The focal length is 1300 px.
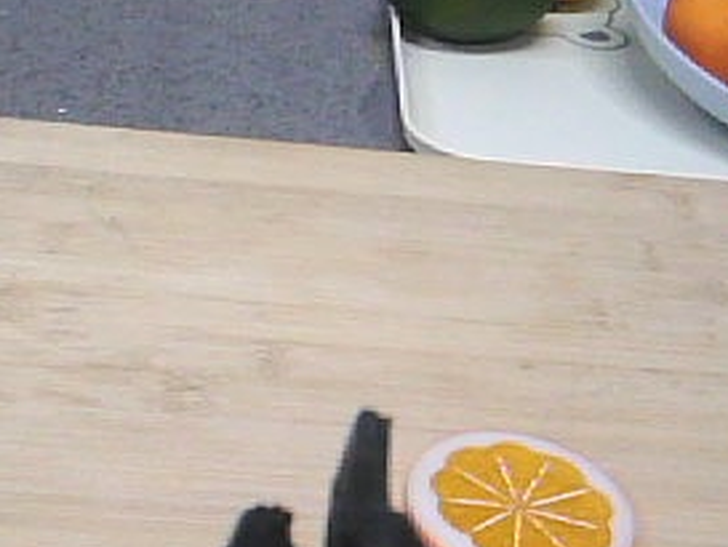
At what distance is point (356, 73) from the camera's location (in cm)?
60.0

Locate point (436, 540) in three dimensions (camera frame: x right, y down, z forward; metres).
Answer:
(0.018, 0.065, 0.317)

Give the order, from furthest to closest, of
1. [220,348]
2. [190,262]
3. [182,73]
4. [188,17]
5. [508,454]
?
[188,17], [182,73], [190,262], [220,348], [508,454]

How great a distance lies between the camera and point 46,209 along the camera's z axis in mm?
435

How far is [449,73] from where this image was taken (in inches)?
23.87

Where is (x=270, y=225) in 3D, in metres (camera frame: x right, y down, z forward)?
(-0.032, -0.016, 0.441)

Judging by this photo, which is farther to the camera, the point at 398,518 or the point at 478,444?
the point at 478,444

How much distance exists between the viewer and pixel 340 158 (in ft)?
1.597

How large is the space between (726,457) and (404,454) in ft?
0.301

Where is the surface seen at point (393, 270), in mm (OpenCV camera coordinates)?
(10, -1, 426)

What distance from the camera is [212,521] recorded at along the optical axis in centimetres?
32.0

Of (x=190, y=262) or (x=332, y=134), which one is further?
(x=332, y=134)

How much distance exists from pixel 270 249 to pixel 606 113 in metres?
0.218

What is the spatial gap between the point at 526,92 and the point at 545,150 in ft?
0.188

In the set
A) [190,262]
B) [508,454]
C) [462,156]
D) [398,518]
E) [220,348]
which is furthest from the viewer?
[462,156]

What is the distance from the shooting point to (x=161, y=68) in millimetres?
580

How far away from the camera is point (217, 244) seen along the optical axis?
1.403 ft

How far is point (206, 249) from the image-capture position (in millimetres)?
424

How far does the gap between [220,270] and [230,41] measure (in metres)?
0.228

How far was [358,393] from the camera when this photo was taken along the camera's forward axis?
0.370 m

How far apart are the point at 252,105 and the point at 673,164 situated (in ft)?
0.586

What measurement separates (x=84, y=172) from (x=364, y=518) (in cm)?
36.2

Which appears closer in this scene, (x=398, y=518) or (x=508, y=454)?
(x=398, y=518)
